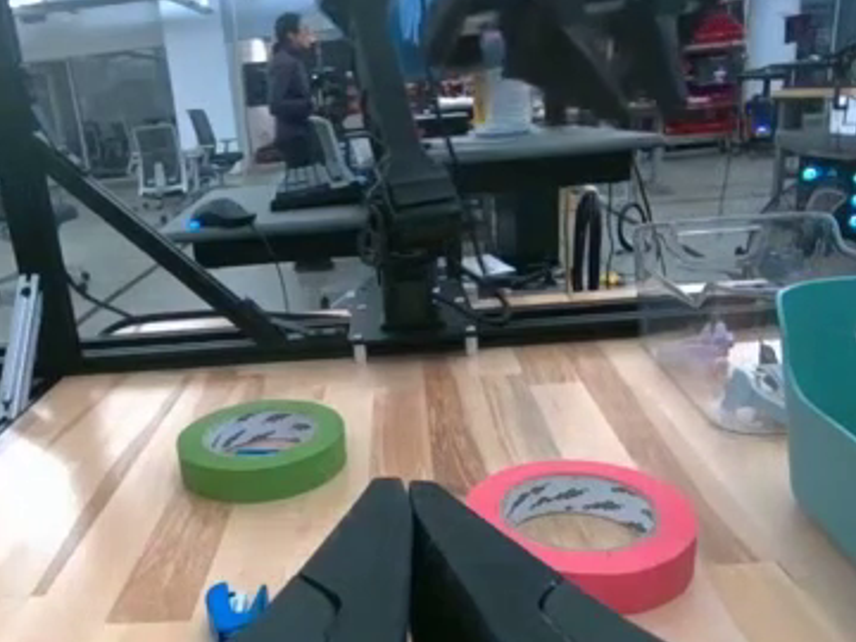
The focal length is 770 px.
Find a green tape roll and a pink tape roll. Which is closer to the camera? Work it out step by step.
Green tape roll: at (262, 450), depth: about 52.4 cm
Pink tape roll: at (636, 576), depth: about 36.0 cm
Compare the depths: 36.0 < 52.4
Closer: pink tape roll
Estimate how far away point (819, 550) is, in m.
0.396
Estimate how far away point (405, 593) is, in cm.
7.3
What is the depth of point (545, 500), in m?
0.444
